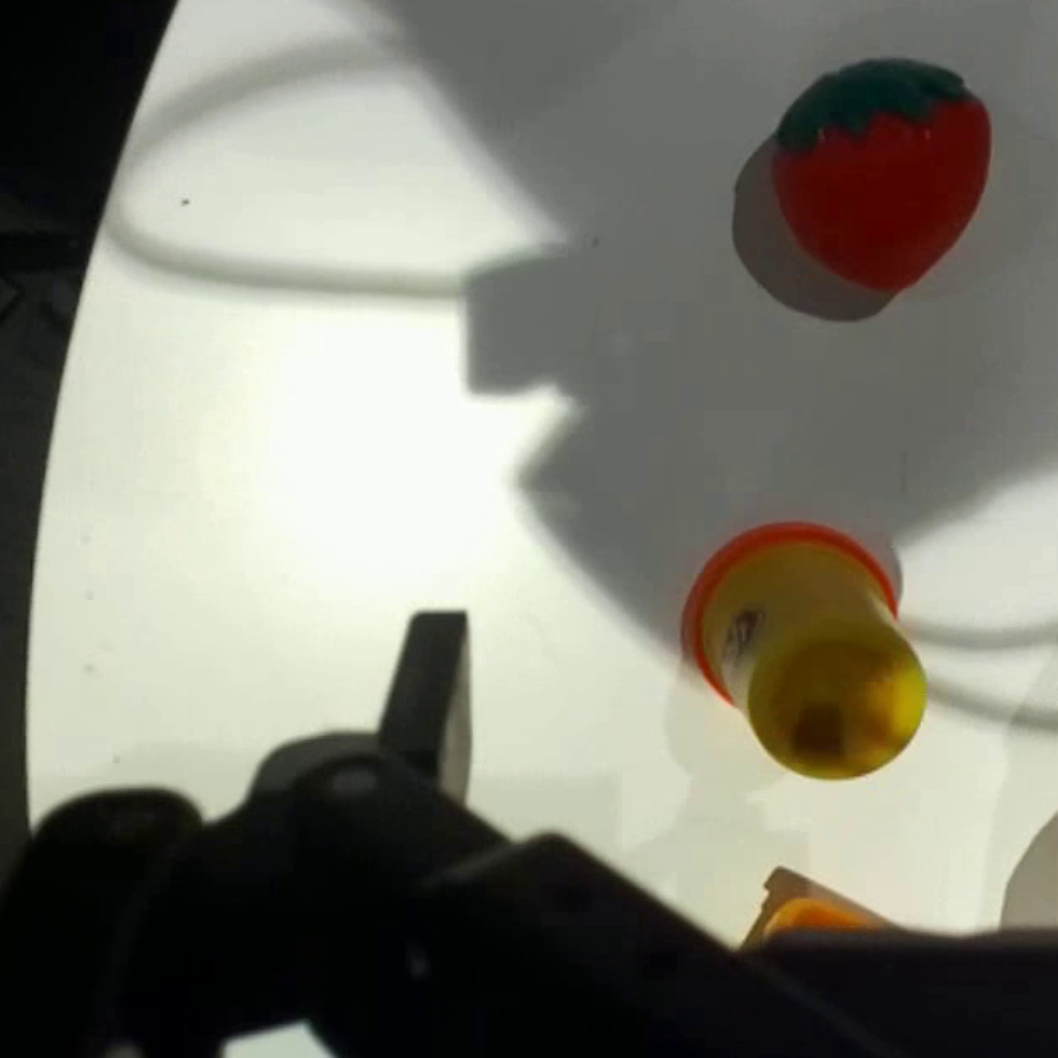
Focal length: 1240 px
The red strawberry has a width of 46 millimetres.
